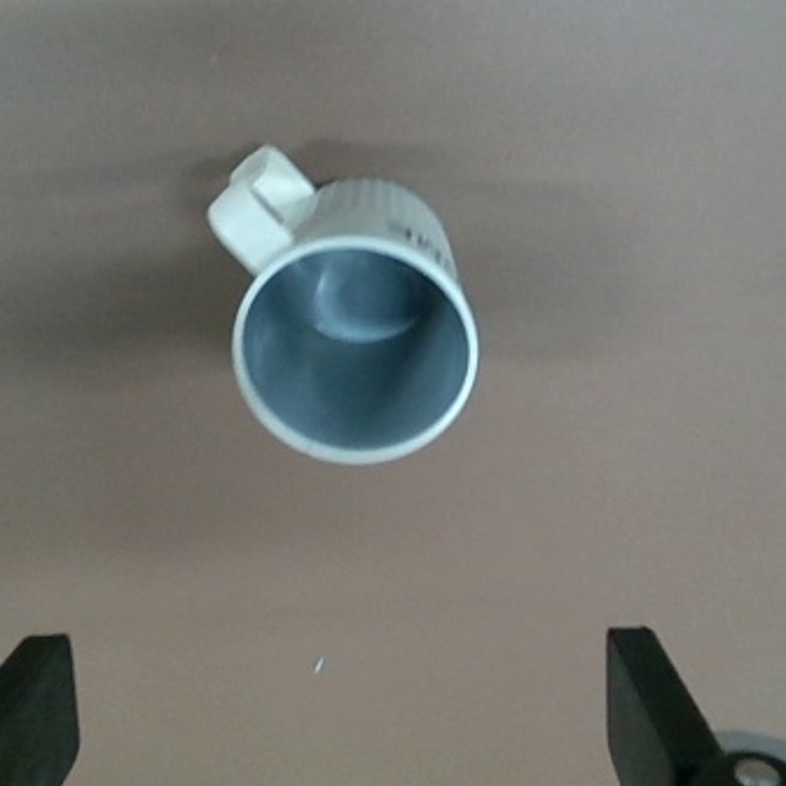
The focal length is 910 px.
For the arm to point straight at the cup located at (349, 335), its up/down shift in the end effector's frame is 0.02 m up.
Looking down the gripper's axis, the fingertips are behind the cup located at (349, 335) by 0.25 m.
